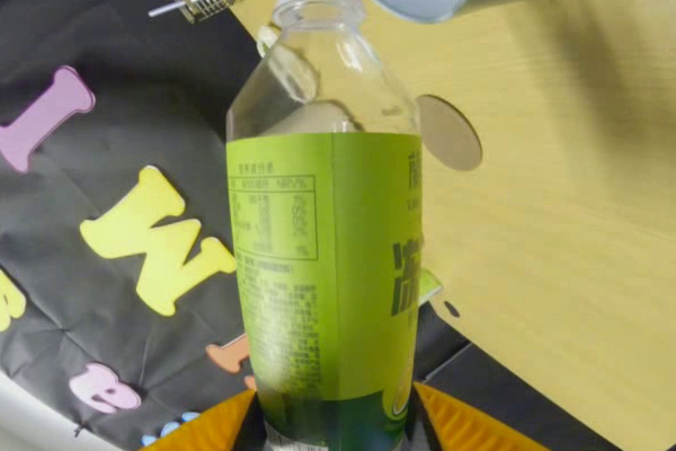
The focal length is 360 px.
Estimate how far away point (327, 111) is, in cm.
8.5
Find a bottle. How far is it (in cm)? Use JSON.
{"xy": [327, 277], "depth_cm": 9.2}
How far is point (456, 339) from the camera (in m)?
1.12
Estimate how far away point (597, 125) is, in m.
0.20
